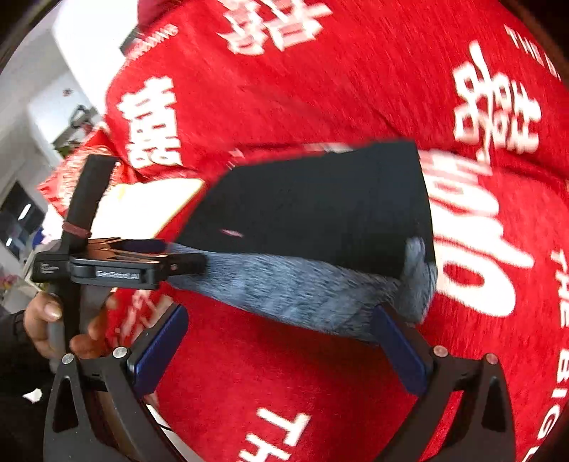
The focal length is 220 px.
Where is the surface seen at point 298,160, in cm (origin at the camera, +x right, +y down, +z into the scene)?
(2.3, -9.9, 25.2)

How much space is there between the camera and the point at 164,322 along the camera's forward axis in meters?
0.086

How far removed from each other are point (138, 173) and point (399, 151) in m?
0.904

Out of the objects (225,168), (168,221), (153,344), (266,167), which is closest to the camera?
(153,344)

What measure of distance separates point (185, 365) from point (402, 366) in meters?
0.205

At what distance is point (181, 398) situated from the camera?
16.3 centimetres

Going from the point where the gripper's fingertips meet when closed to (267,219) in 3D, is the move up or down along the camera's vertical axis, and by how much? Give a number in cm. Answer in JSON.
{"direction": "up", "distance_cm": 5.7}

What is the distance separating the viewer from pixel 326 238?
0.502 ft

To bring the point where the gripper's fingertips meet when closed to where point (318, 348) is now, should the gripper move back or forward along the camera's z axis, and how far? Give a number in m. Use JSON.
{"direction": "forward", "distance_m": 0.029}

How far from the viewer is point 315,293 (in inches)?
5.10

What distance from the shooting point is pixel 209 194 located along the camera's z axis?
0.293m

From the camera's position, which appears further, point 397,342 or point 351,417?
point 351,417

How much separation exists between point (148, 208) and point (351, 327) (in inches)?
22.75

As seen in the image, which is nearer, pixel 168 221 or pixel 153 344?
pixel 153 344

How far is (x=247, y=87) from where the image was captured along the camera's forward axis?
1.166 ft

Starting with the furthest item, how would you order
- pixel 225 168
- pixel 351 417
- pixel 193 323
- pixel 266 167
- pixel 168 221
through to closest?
pixel 225 168
pixel 168 221
pixel 266 167
pixel 193 323
pixel 351 417

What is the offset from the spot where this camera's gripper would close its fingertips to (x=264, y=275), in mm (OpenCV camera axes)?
(-12, -13, 24)

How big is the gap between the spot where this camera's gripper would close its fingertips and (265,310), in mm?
26

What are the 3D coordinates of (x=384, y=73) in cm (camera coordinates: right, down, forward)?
(16.0, -25.6, 22.7)

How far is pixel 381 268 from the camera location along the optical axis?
0.122m

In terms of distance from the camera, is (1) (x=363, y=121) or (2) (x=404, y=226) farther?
(1) (x=363, y=121)

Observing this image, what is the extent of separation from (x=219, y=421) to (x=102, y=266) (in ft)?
0.521

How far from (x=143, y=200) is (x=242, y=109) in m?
0.399

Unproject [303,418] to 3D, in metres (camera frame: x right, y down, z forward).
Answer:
(0.019, 0.132, 0.123)

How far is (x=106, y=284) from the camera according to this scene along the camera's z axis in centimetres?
11.7

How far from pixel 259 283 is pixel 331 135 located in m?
0.318

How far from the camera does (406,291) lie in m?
0.110
